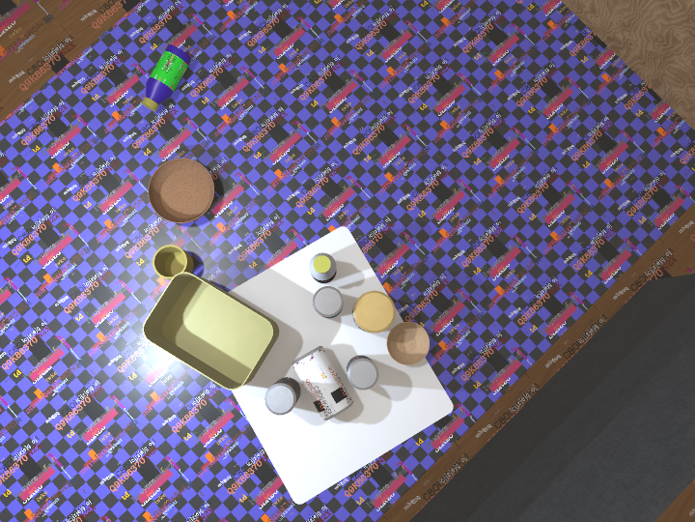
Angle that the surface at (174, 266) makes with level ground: 0 degrees
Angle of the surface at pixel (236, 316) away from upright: 90 degrees
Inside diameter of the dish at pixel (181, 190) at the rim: 12 centimeters
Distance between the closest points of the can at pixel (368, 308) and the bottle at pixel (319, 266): 6 centimeters
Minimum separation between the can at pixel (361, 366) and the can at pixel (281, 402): 9 centimeters
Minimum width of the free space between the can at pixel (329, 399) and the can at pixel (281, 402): 1 centimeter
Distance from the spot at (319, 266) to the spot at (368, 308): 11 centimeters
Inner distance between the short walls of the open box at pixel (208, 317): 20 centimeters
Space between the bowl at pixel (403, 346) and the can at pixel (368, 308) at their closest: 1 centimeter
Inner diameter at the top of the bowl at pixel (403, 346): 8 centimeters
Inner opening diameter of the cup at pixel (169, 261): 6 centimeters
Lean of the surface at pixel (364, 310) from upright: 90 degrees
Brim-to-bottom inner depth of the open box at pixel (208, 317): 11 centimeters
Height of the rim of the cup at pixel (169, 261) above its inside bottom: 6 centimeters
